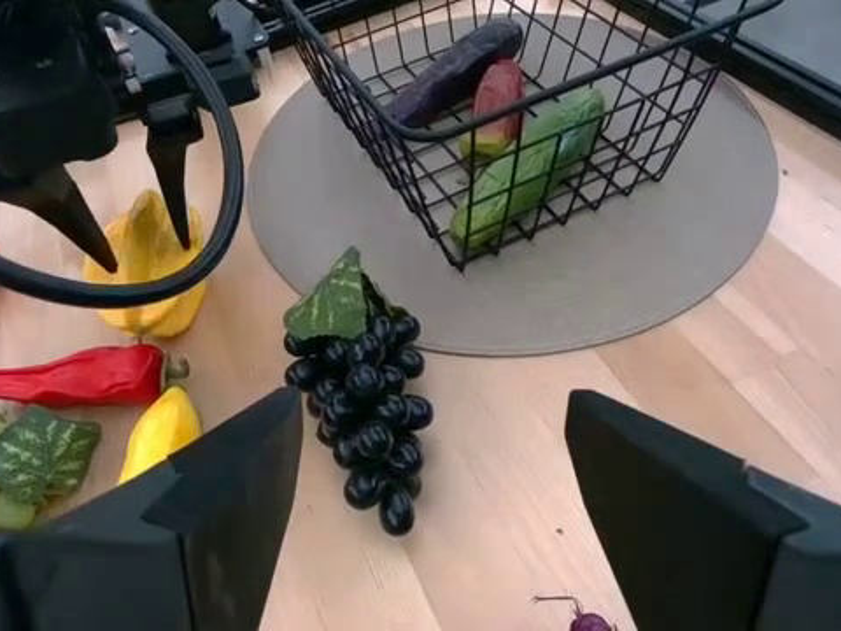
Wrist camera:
### In the camera's view, which way would the eggplant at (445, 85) need to slide to line up with the red chili at (111, 375): left or right?
Left.

### Suppose I mirror this picture across its horizontal axis. Would the red chili at (111, 375) then appear on the right or left?
Left.

### In a Cartesian frame with y pointing up over the image, would subtracting the y of the eggplant from the y of the red chili at (111, 375) give a negative or positive number?
Negative.

